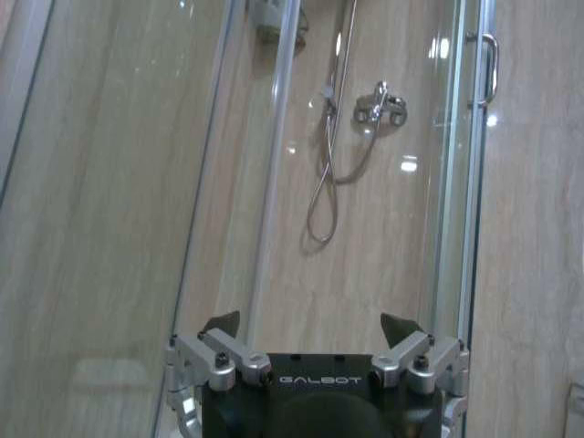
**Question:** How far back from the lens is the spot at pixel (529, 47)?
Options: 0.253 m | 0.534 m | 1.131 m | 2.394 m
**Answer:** 1.131 m

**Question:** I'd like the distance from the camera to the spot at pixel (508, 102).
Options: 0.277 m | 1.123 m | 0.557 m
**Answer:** 1.123 m

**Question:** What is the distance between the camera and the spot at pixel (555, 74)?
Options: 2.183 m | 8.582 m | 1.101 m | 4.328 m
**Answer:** 1.101 m

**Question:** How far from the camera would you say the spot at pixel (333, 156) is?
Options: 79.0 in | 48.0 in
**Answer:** 48.0 in

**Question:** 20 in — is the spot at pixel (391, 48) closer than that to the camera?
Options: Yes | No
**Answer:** No

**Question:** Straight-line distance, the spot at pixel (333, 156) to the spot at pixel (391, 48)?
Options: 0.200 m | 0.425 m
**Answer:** 0.425 m

